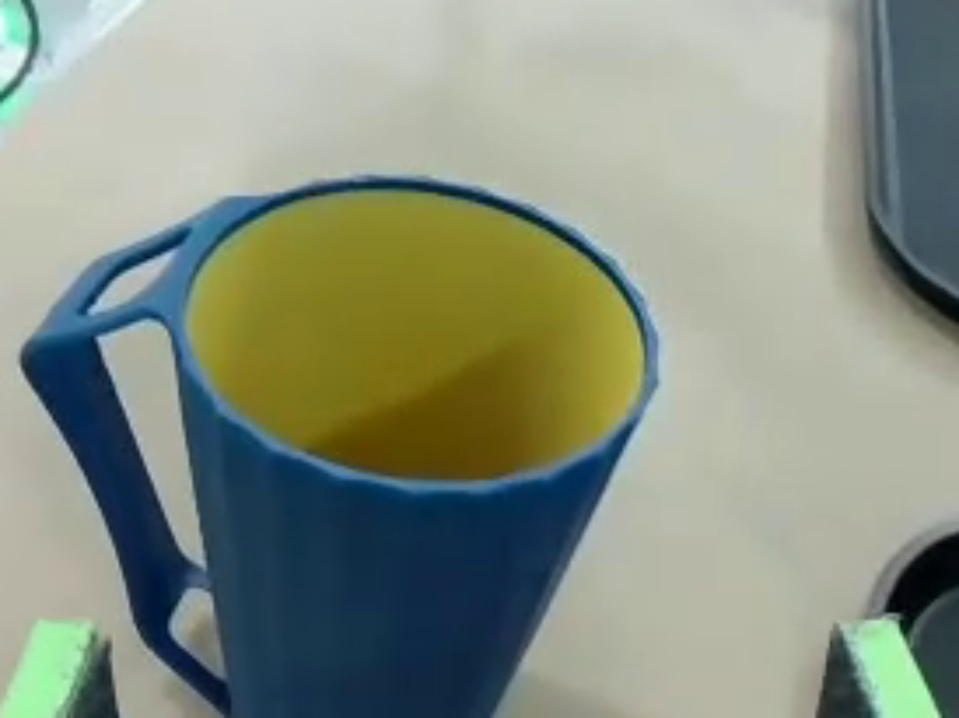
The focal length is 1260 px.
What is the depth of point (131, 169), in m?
0.421
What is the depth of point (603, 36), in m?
0.545
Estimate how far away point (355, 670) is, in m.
0.211
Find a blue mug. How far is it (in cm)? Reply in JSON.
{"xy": [411, 359], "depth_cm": 25.2}
